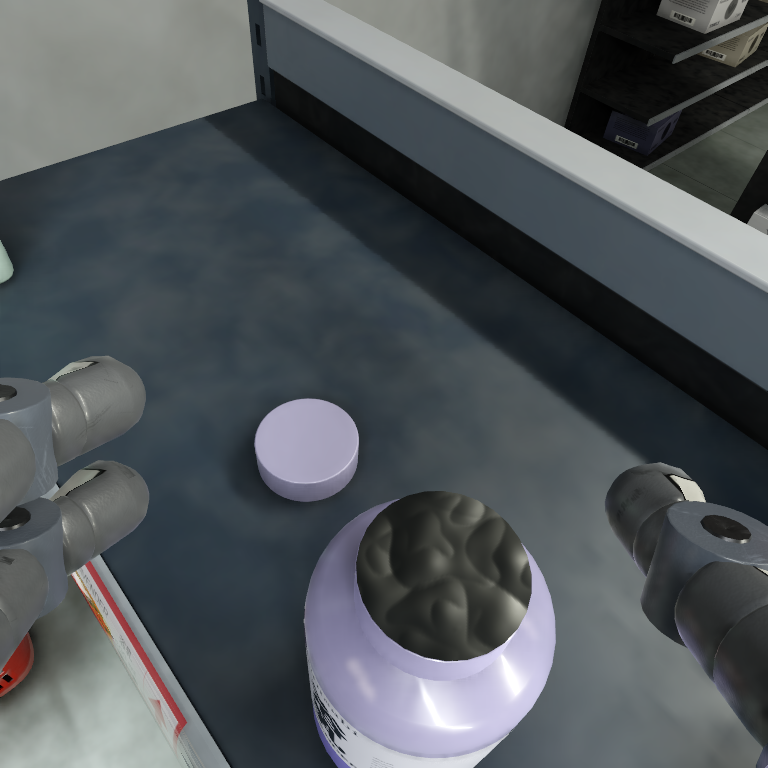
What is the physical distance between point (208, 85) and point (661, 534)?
1.809 m

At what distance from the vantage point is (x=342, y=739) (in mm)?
214

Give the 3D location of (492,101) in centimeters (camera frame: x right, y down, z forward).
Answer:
(8.2, -21.4, 46.8)

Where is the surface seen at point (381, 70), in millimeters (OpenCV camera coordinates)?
(-2, -254, 500)

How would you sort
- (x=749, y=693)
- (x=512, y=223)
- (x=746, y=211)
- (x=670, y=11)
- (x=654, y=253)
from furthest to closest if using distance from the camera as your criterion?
(x=670, y=11) → (x=746, y=211) → (x=512, y=223) → (x=654, y=253) → (x=749, y=693)

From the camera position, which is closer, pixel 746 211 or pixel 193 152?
pixel 193 152

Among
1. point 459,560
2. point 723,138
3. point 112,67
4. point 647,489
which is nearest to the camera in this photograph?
point 647,489

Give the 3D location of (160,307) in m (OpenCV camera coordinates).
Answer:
(-0.163, -0.056, 0.449)

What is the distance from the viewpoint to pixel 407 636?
0.168 meters

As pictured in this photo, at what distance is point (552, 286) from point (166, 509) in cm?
32.5

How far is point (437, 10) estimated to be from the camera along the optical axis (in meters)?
2.001

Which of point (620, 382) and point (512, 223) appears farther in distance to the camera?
point (512, 223)

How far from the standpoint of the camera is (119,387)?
114 mm

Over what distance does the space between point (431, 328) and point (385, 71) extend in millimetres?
218

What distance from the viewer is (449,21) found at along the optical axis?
2.065 metres

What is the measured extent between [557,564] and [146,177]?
47.1 centimetres

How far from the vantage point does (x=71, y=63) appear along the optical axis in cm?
138.6

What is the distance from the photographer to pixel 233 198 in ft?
1.774

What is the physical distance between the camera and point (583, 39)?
8.655 feet

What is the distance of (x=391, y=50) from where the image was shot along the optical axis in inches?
20.30

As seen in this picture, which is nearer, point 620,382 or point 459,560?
point 459,560

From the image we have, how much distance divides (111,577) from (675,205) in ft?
1.302

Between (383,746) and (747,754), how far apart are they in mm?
207
